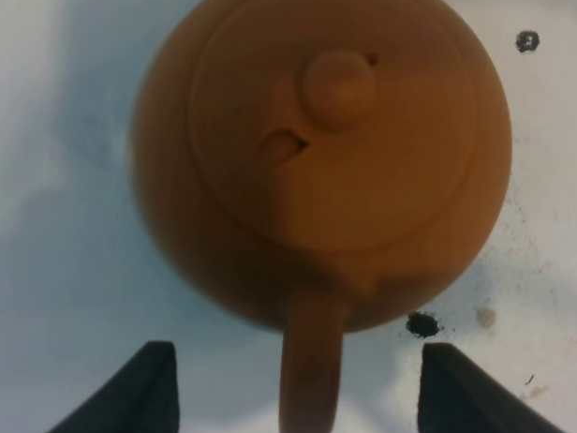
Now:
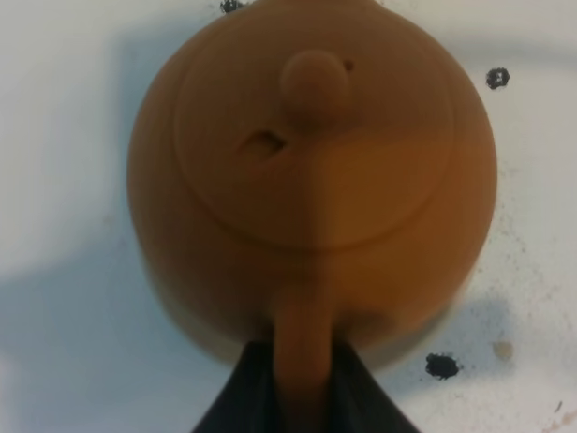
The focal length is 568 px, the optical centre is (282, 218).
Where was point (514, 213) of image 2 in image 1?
[521, 182]
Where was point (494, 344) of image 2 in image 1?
[478, 310]
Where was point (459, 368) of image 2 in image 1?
[439, 329]
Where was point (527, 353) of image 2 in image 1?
[509, 323]
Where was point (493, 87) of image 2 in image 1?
[521, 50]
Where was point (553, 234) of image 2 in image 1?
[554, 210]
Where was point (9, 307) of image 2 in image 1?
out of view
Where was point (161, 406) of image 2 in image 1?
[126, 326]
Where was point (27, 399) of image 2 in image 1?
out of view
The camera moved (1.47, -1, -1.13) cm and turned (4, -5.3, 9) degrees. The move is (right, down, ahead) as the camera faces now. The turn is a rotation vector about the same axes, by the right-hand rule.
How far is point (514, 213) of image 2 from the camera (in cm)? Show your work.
In image 1: (521, 182)
Lens distortion: small
Without the rotation = (521, 182) rotated by (-4, 5.3, -9) degrees = (578, 178)
Parallax in x = 578 − 514 = 64 px
Pixels from centre = 578 − 282 = 296 px
Depth = (focal length × move right − pixels from centre × move ahead) ÷ parallax = (568 × 1.47 − 296 × (-1.13)) ÷ 64 = (834.96 − (-334.48)) ÷ 64 = 1169.44 ÷ 64 = 18.3 cm
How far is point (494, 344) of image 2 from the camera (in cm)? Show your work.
In image 1: (478, 310)
Lens distortion: small
Without the rotation = (478, 310) rotated by (-4, 5.3, -9) degrees = (558, 318)
Parallax in x = 558 − 494 = 64 px
Pixels from centre = 558 − 282 = 276 px
Depth = (focal length × move right − pixels from centre × move ahead) ÷ parallax = (568 × 1.47 − 276 × (-1.13)) ÷ 64 = (834.96 − (-311.88)) ÷ 64 = 1146.84 ÷ 64 = 17.9 cm
